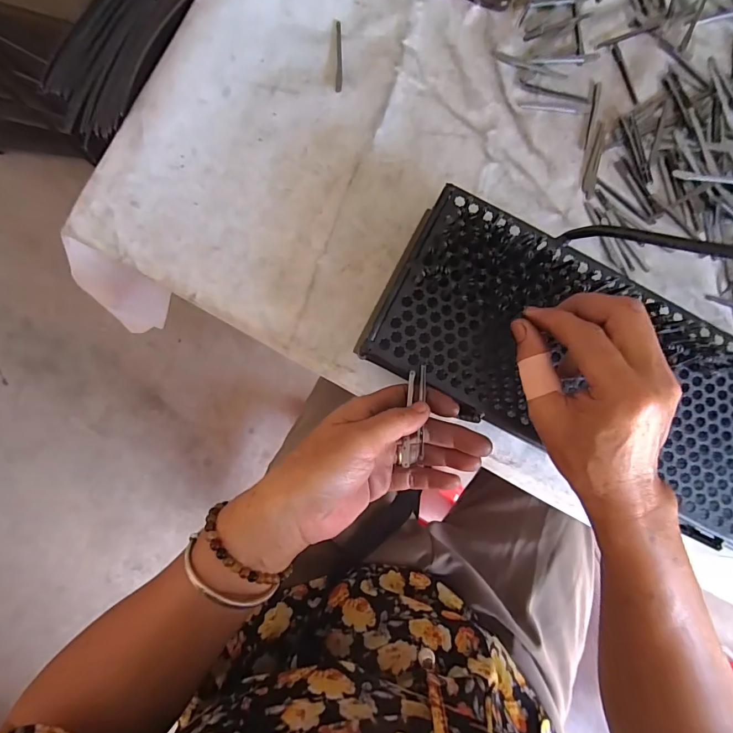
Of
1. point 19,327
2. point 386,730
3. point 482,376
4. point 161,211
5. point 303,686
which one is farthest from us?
point 19,327

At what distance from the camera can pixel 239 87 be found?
36.5cm

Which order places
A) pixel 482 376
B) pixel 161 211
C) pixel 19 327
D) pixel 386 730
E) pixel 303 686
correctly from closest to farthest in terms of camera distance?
1. pixel 386 730
2. pixel 303 686
3. pixel 482 376
4. pixel 161 211
5. pixel 19 327

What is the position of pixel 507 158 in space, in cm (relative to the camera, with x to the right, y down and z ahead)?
(12.9, -19.0, 37.6)

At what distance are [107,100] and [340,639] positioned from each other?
49.0 centimetres

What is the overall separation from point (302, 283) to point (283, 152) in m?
0.119

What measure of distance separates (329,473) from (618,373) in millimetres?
164

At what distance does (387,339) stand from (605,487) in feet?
0.533

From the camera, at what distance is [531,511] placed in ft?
1.429

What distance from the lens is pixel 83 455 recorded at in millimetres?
907

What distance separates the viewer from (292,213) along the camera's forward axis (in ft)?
1.176

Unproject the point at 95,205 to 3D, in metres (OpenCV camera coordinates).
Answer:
(-0.231, -0.137, 0.348)

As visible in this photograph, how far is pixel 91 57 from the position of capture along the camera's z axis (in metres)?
0.354

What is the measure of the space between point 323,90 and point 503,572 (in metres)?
0.487

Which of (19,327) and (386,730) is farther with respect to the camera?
(19,327)

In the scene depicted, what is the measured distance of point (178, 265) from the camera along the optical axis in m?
0.349

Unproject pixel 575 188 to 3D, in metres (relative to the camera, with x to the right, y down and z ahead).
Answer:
(0.193, -0.165, 0.379)

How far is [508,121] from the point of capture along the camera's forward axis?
1.244 ft

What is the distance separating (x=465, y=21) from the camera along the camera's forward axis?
38.1cm

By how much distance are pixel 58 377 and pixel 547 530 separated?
102.4cm

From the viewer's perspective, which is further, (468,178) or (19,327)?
(19,327)

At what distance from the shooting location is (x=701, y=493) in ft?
1.016

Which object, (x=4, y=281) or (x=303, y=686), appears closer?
(x=303, y=686)
